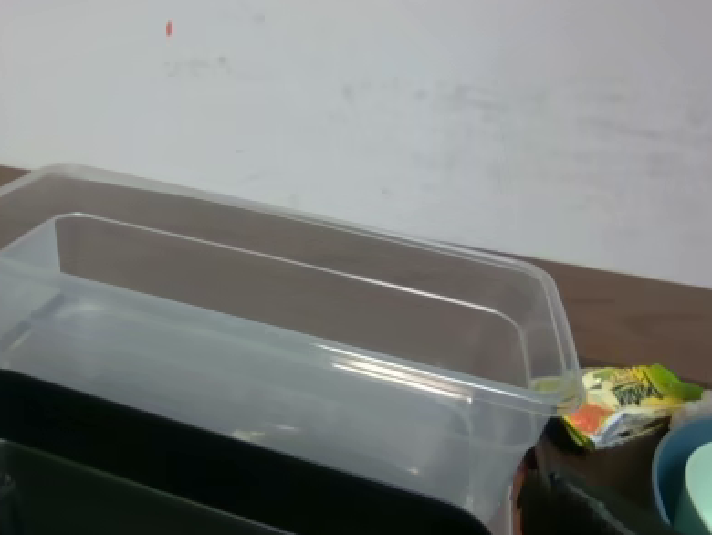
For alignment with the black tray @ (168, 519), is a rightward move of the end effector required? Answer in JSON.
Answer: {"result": false}
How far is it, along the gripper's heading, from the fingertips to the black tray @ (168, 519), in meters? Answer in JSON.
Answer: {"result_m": 0.136}
